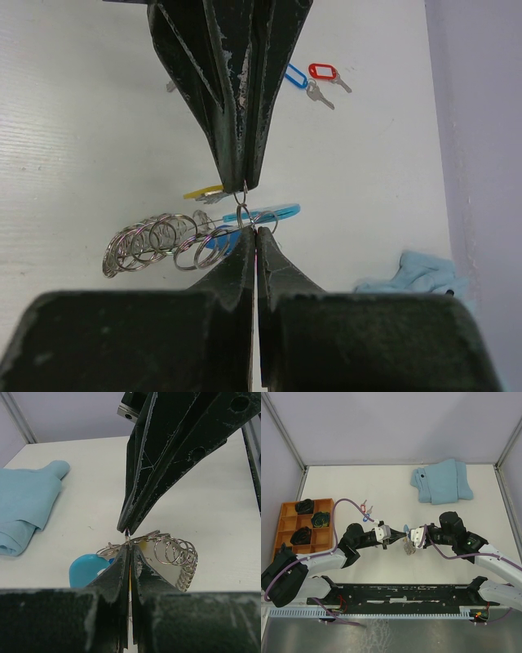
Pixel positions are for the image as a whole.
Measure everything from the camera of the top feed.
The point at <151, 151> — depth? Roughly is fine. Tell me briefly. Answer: Somewhere near 30 cm.
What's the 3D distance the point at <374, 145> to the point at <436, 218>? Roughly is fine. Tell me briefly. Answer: Somewhere around 19 cm.
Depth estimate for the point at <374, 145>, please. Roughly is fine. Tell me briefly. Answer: 49 cm, roughly.
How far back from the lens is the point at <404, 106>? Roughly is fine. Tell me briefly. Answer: Approximately 55 cm.
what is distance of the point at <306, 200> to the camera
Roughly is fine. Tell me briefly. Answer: Around 40 cm.
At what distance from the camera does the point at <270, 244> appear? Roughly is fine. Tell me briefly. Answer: It's 12 cm away.
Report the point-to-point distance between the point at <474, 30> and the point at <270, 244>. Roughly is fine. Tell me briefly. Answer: They're about 69 cm apart.
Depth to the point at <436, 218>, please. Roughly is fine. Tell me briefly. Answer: Close to 56 cm.
